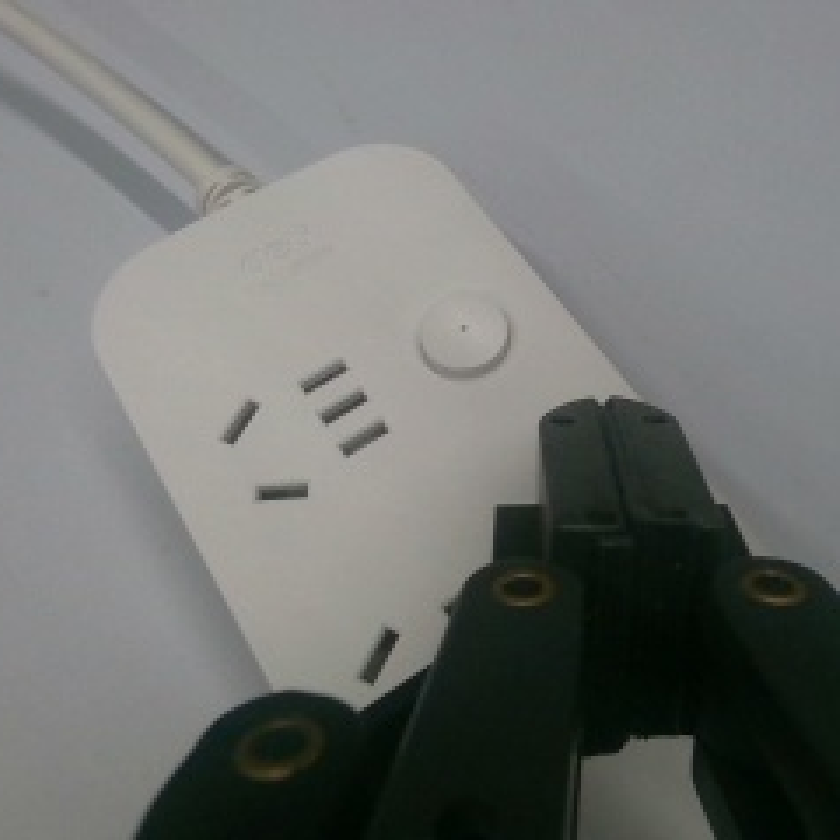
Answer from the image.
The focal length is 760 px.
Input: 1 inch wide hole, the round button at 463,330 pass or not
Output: yes
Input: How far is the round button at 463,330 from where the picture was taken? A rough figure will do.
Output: 5 inches or so.
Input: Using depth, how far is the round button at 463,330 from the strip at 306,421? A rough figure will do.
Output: My estimate is 1 inch.
